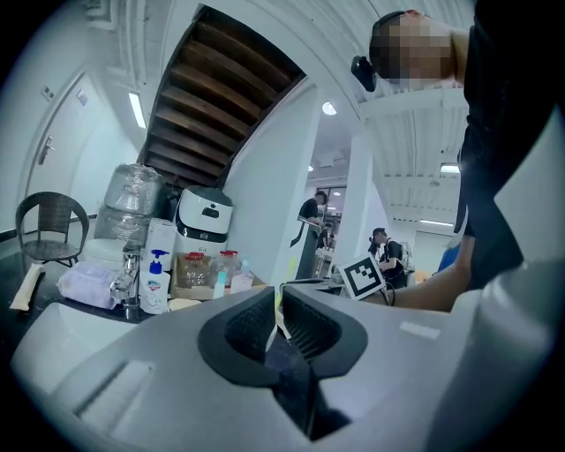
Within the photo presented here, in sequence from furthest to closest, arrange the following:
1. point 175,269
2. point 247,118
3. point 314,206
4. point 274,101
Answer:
1. point 314,206
2. point 247,118
3. point 274,101
4. point 175,269

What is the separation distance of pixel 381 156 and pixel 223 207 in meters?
2.767

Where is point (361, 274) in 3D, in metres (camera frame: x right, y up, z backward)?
(0.134, -0.083, -0.197)

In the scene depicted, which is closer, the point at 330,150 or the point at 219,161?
the point at 219,161

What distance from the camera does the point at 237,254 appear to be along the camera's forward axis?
4.226 feet

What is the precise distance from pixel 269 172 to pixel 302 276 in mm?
1157

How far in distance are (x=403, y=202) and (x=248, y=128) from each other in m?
4.730

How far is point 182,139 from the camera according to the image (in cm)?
135.5

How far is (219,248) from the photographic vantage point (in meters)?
1.277

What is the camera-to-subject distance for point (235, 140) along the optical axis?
1.629m

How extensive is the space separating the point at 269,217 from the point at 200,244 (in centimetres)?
70.9

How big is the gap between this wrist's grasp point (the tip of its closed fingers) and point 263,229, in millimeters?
958

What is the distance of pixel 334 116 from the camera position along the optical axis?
180.9 cm

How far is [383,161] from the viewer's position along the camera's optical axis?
2.101 meters

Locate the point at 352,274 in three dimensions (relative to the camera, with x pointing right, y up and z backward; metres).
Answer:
(0.119, -0.083, -0.201)

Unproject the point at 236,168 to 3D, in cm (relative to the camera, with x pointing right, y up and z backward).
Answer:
(-76.5, 95.3, -208.1)

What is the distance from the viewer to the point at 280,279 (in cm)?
90.9

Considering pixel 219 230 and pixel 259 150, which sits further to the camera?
pixel 259 150

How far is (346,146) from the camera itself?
242.4cm

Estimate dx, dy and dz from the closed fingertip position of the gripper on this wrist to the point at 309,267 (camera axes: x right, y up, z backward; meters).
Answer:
(0.318, -0.456, -1.394)

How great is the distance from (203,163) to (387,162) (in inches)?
130.78

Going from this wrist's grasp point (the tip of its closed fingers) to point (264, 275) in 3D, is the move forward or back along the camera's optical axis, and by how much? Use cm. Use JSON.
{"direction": "forward", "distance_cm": 80.9}

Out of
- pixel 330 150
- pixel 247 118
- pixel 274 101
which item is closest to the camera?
pixel 274 101

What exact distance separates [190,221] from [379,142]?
2829mm

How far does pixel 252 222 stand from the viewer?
3.952 ft

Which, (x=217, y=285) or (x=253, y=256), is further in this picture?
(x=253, y=256)

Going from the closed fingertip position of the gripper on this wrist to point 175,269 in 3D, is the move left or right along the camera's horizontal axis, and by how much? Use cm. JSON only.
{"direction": "left", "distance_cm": 66.2}
